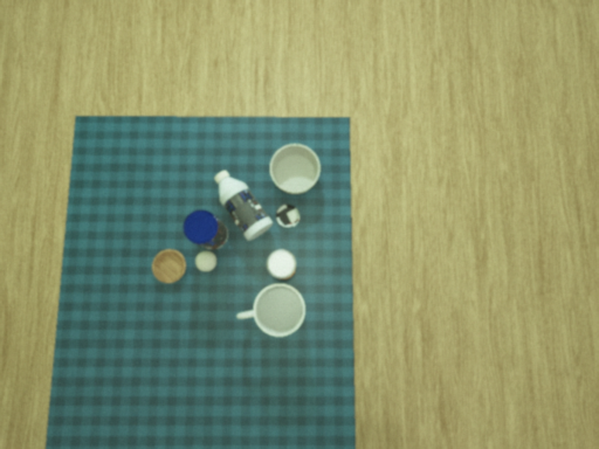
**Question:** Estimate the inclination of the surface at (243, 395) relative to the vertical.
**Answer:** roughly 90 deg

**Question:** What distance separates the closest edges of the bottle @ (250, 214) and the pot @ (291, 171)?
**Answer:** roughly 2.1 inches

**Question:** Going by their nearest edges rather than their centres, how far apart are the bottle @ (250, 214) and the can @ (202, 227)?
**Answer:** roughly 0.9 inches

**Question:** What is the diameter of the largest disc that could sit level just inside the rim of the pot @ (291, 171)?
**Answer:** roughly 3.9 inches

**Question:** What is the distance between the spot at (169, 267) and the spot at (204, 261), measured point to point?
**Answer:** roughly 3.7 inches

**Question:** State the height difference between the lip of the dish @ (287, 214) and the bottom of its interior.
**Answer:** roughly 0.3 inches

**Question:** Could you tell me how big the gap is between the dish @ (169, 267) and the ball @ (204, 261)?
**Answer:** roughly 0.9 inches

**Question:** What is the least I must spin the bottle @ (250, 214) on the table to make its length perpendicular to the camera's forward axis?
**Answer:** roughly 54 deg

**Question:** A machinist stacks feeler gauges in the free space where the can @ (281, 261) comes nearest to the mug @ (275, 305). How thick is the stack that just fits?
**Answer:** roughly 0.4 inches

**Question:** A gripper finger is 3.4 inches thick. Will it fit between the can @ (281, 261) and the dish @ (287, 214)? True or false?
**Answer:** false

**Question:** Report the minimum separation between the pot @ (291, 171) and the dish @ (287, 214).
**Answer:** roughly 0.9 inches

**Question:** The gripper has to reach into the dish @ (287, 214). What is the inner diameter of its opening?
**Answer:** roughly 1.9 inches

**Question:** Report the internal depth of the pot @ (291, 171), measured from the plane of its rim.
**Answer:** roughly 1.8 inches

